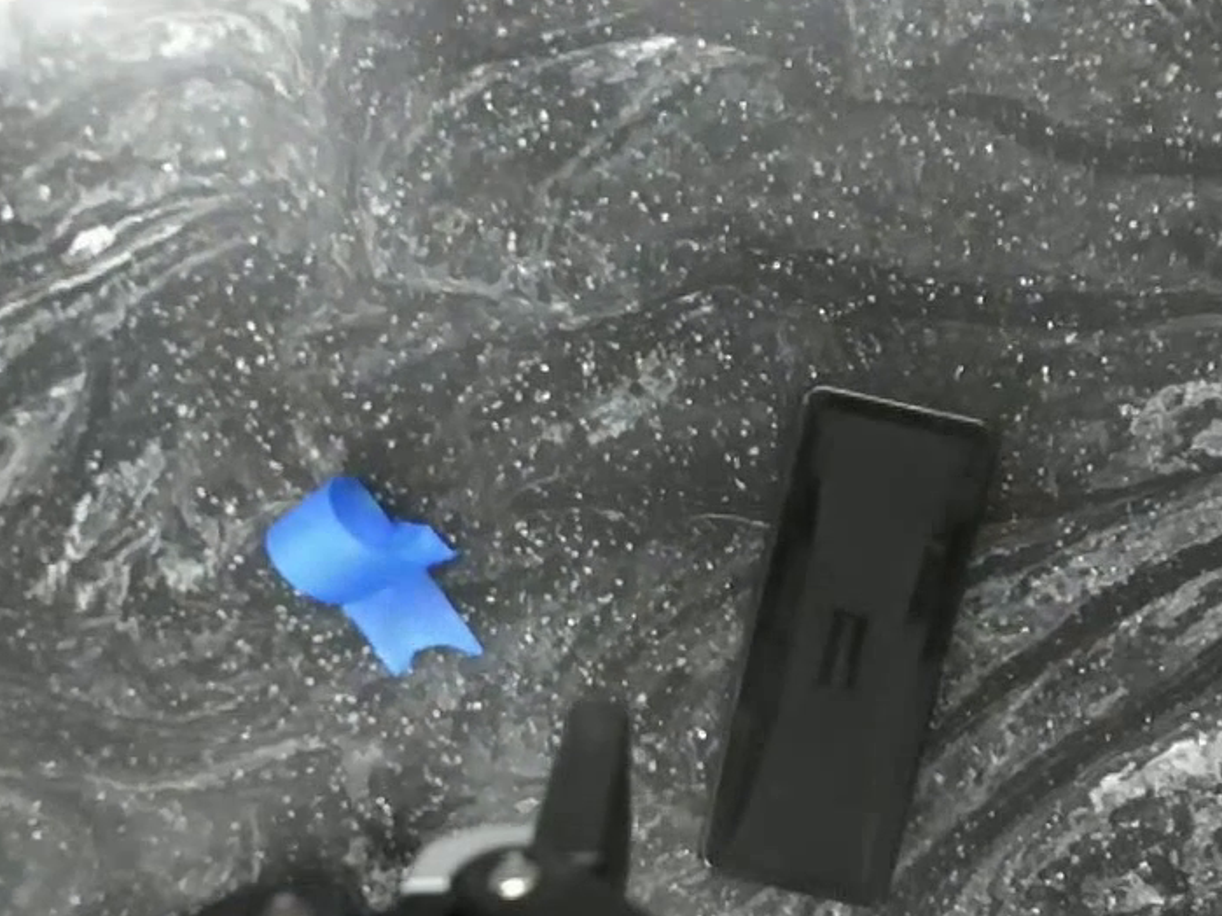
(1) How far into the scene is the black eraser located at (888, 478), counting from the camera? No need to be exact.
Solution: Maybe 33 centimetres.
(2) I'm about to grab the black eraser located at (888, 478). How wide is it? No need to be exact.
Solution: 5 centimetres
